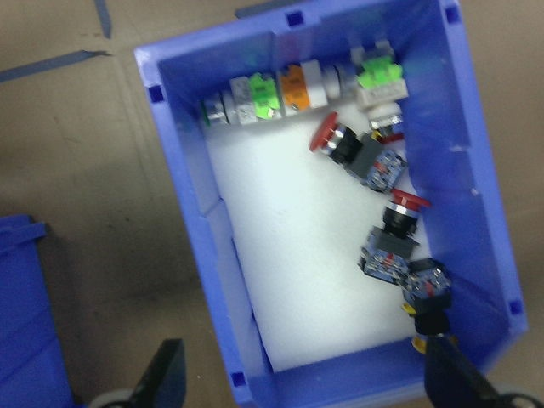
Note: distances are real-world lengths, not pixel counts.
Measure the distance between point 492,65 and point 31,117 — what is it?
1.382 feet

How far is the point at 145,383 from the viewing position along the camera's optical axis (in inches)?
4.37

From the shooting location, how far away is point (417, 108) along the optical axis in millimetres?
304

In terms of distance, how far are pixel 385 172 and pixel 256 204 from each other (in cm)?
11.5

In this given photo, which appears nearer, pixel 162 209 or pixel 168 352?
pixel 168 352

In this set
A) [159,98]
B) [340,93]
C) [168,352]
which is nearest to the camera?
[168,352]

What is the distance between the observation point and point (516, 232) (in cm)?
36.5

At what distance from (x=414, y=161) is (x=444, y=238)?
68mm

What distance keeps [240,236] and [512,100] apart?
0.274m

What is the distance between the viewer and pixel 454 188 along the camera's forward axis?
27.8cm

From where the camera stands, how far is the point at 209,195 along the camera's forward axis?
29.8cm

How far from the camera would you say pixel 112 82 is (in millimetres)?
361

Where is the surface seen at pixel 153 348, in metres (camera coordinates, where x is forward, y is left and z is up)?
(0.384, 0.119, -0.142)

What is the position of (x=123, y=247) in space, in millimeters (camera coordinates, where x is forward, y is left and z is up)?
(375, 145, -42)

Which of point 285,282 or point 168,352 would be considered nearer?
point 168,352

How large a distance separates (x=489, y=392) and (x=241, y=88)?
266mm

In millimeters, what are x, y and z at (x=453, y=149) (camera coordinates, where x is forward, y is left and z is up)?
(266, -120, 37)

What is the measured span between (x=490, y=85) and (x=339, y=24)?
17.8 centimetres

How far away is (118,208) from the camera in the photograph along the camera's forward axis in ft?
1.220

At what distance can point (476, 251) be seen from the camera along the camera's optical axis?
272 mm

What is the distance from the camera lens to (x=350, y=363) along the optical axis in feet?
1.166

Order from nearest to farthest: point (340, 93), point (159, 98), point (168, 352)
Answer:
point (168, 352), point (159, 98), point (340, 93)
